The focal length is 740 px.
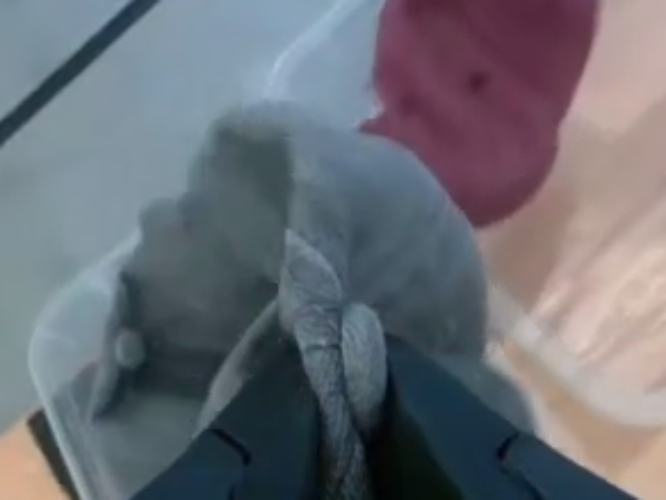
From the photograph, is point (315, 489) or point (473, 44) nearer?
point (315, 489)

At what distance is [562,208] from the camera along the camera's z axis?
491 millimetres

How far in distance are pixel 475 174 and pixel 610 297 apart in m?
0.146

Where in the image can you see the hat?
(288,252)

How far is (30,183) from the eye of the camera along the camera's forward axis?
168.4cm

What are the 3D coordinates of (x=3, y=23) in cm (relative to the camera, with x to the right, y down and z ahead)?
(-91.8, -62.9, 195.4)

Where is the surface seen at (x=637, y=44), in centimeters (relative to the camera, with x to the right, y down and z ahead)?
(20.5, -14.0, 52.7)

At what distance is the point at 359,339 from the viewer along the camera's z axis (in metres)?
0.092

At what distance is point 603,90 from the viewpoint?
51.9cm

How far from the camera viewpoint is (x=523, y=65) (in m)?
0.385

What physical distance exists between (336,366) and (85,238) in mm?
1592

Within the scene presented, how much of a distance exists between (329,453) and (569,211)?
0.433 metres

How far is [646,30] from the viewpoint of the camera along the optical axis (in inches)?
20.84

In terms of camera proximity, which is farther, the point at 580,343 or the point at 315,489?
the point at 580,343

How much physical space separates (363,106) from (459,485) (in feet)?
1.238

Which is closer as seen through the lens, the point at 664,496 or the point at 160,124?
the point at 664,496

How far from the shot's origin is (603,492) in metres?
0.065

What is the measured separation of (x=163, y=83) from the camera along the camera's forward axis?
173.6 cm
